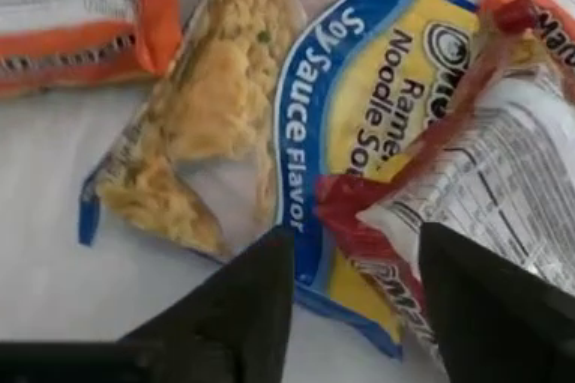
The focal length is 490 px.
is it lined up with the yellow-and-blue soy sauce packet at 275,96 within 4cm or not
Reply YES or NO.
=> YES
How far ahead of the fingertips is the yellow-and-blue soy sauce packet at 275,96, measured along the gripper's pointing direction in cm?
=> 4.7cm
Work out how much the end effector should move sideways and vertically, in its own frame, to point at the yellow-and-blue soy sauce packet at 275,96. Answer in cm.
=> 2.0cm left, then 2.2cm up
